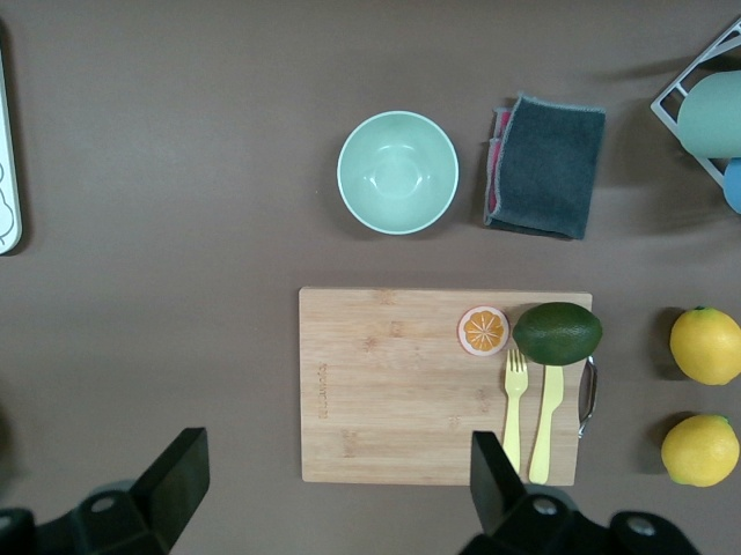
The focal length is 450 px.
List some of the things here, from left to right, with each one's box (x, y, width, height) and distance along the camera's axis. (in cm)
wooden cutting board: [300, 288, 292, 198], 52.1 cm
mint green bowl: [337, 111, 121, 124], 48.2 cm
orange slice: [457, 306, 52, 50], 50.3 cm
folded cloth: [485, 95, 121, 144], 47.3 cm
yellow fork: [502, 349, 26, 124], 50.6 cm
green avocado: [512, 302, 90, 65], 44.9 cm
yellow knife: [529, 365, 35, 119], 51.6 cm
white plastic tray: [651, 18, 90, 169], 47.7 cm
yellow lemon: [661, 414, 79, 73], 47.9 cm
yellow lemon: [670, 306, 71, 79], 46.6 cm

